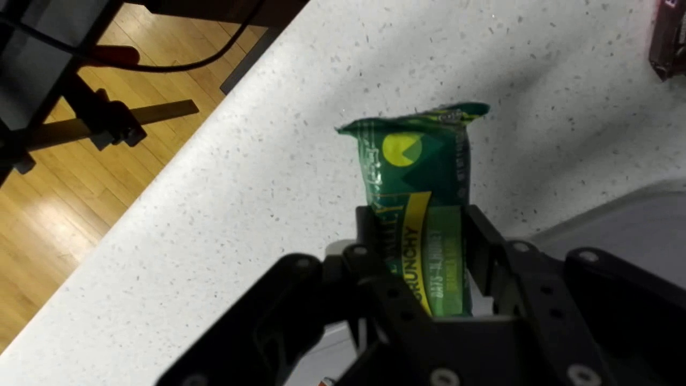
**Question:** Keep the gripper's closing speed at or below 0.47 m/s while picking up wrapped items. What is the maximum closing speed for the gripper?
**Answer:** 0.47 m/s

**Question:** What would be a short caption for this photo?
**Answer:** Gripper holding a snack bar

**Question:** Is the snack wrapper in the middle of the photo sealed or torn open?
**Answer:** It looks sealed.

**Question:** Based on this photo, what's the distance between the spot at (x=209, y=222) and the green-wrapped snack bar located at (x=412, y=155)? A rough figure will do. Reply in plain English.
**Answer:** Roughly 18 cm in a straight line.

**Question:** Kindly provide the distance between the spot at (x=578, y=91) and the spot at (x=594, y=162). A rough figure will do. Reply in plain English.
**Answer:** approx 4 cm

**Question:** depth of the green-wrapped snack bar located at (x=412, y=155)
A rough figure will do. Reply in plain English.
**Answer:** Maybe 15 cm.

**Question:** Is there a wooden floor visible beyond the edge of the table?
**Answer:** Yes, a wooden floor can be seen past the table's edge.

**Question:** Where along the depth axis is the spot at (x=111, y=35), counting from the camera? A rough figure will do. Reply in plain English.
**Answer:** Roughly 118 cm from the viewpoint.

